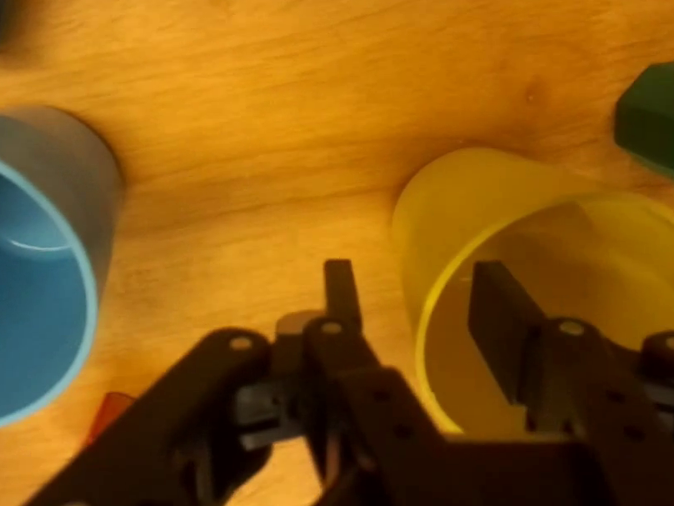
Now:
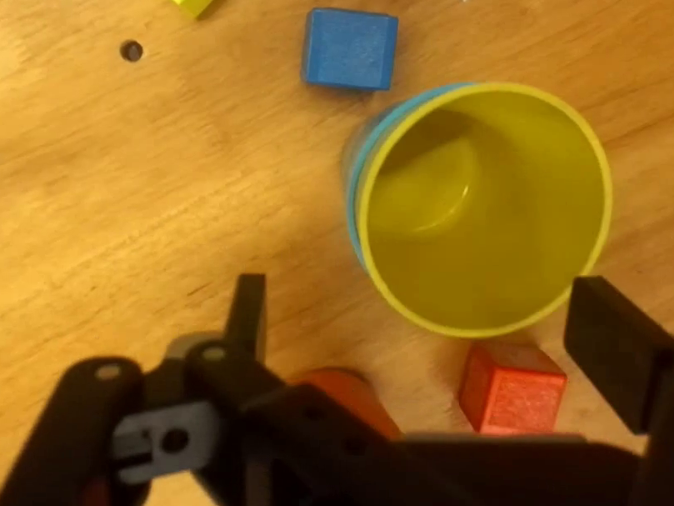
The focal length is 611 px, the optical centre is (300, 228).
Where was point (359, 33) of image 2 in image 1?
out of view
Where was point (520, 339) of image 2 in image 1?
hidden
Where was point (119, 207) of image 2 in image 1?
out of view
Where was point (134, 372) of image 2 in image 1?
on the gripper
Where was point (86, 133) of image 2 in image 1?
out of view
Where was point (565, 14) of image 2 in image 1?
[272, 20]
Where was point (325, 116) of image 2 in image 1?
out of view
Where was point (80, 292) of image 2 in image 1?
out of view
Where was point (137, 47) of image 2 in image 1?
out of view
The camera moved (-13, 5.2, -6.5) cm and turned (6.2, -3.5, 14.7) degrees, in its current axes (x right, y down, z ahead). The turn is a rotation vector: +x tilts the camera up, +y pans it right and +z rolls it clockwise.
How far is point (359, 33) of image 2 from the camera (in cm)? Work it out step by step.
Match in image 1: out of view, so can't triangulate
Depth ≈ 23.9 cm
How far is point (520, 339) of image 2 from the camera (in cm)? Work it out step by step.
Match in image 1: hidden, so can't triangulate
Depth ≈ 31.4 cm
